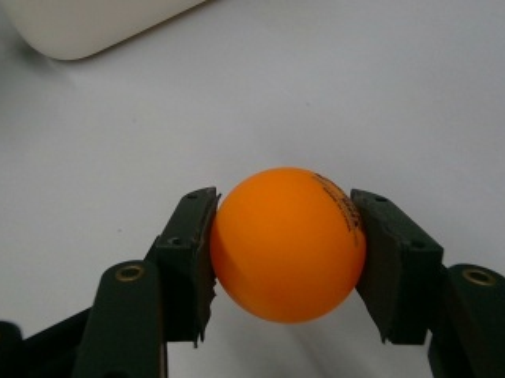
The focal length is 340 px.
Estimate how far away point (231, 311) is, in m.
0.145
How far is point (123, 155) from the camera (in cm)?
19.6
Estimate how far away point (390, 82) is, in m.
0.207
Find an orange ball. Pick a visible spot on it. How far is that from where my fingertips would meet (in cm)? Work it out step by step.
Where the fingertips would meet: at (275, 208), depth ≈ 11.2 cm
Orange ball: at (288, 240), depth ≈ 7.4 cm
Forward = object depth - fingertip depth = 7.4 - 11.2 = -3.8 cm
Right of the fingertips ≈ 0.0 cm
Down from the fingertips ≈ 0.5 cm
Distance = √(forward² + right² + down²) = √((-3.8)² + 0.0² + 0.5²) = 3.8 cm
